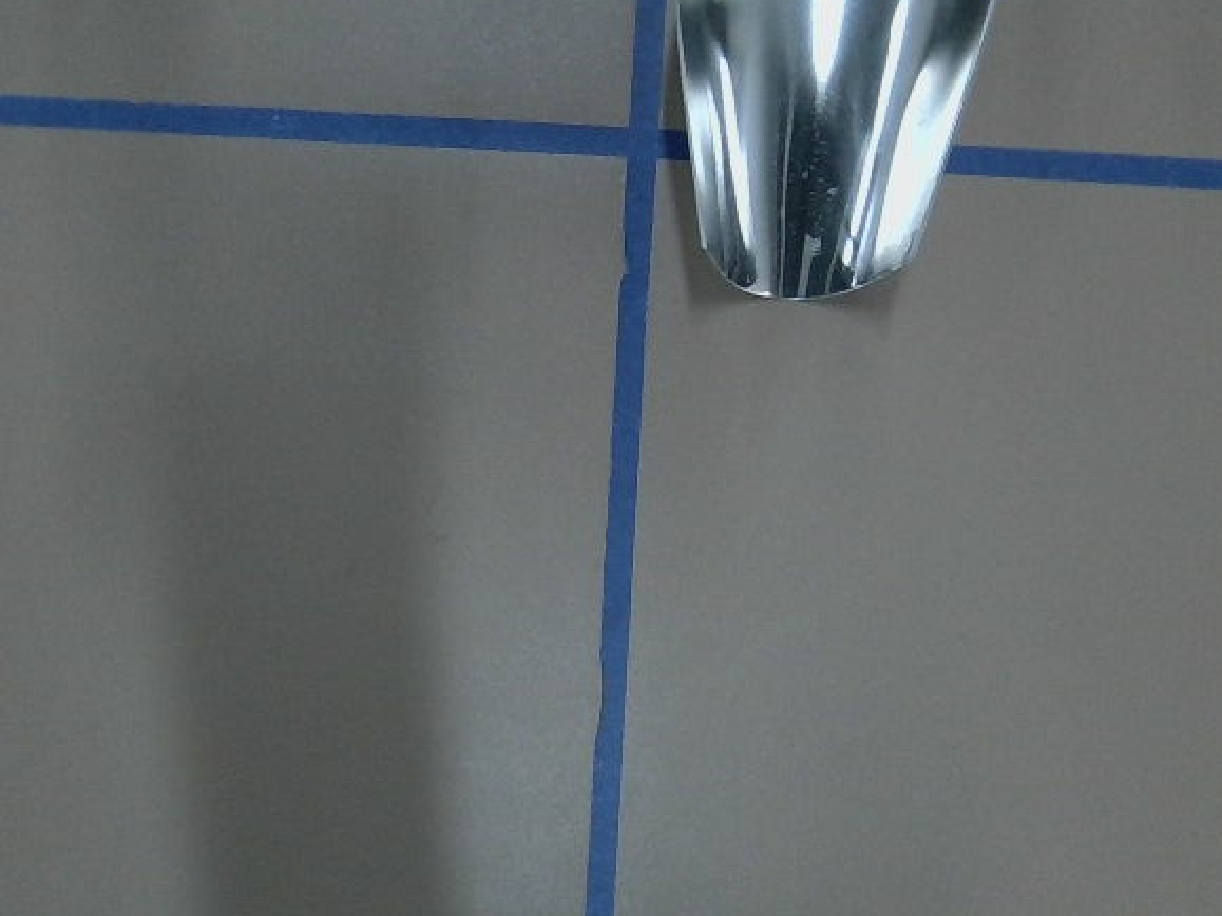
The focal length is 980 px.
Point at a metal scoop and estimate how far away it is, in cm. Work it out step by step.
Position in the image: (830, 47)
Edges: (689, 118), (957, 118)
Size in the image = 957 − 689 = 268 px
Real size ≈ 8.4 cm
Distance = focal length × real size ÷ size in the image = 980 × 8.4 ÷ 268 = 30.7 cm
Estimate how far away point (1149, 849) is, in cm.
34.9
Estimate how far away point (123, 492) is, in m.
0.333
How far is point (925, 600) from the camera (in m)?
0.341
